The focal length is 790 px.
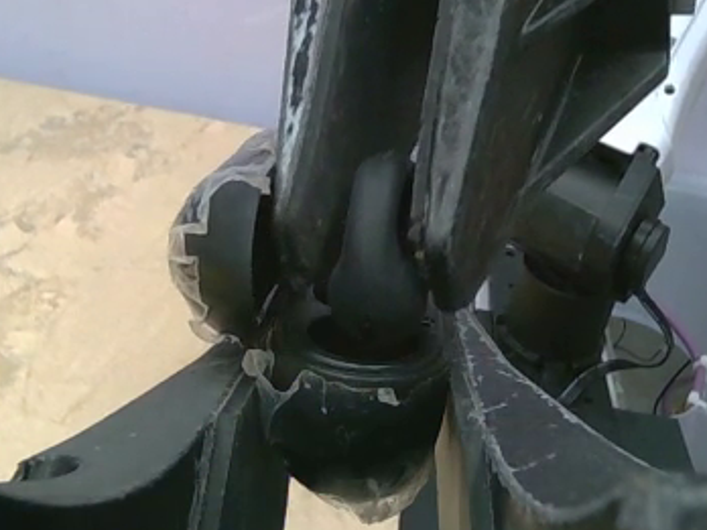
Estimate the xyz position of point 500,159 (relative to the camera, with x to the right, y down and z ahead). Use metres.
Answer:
(0.020, -0.014, 0.106)

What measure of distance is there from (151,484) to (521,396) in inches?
1.87

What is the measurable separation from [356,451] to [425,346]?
0.016 m

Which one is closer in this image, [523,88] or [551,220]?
[523,88]

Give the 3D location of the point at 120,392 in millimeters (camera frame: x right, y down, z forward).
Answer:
(-124, 68, 442)

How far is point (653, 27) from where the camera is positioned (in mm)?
136

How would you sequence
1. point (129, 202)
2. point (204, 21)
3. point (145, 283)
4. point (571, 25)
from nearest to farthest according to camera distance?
point (571, 25) < point (145, 283) < point (129, 202) < point (204, 21)

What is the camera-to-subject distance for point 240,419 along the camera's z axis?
9.3 centimetres

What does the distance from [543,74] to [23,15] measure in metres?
0.724

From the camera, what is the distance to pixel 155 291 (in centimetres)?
51.2

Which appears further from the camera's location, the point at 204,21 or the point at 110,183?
the point at 204,21

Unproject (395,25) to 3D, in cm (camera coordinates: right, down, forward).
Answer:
(0.6, -3.7, 12.0)

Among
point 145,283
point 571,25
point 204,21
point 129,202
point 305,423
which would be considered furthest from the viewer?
point 204,21

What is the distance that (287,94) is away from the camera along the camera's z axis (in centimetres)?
10.5

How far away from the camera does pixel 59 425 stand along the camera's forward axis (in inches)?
16.51

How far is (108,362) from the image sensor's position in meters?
0.459

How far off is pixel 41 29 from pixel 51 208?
0.255 metres

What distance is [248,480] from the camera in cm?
9.3

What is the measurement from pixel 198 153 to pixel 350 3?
572mm

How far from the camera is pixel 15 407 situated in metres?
0.424

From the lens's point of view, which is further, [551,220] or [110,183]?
[110,183]

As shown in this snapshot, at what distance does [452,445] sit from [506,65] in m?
0.049

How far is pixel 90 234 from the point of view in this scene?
21.67 inches
